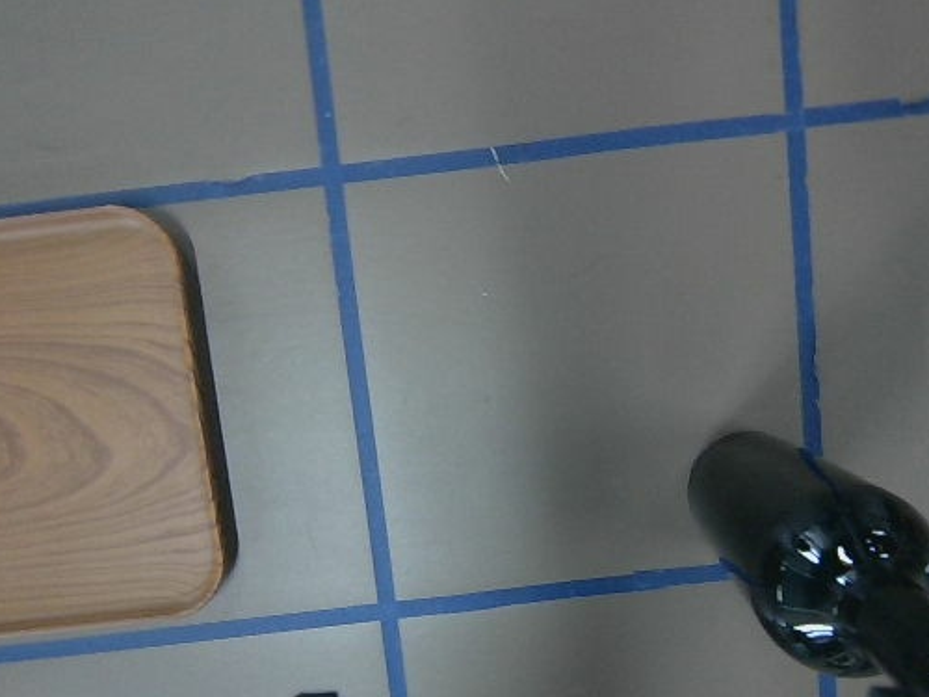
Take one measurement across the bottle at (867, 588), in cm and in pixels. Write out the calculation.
Actual span ~ 6.9 cm
Edge pixels: (824, 672), (910, 507)
Apparent span = sqrt((910 - 824)**2 + (672 - 507)**2) = 186 px
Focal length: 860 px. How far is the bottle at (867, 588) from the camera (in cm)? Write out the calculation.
Depth = focal length * actual span / apparent span = 860 * 6.9 / 186 = 31.9 cm
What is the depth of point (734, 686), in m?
0.49
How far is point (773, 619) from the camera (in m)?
0.32
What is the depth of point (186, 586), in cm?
48.2
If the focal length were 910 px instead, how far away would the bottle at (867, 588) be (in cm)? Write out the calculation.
Depth = focal length * actual span / apparent span = 910 * 6.9 / 186 = 33.8 cm
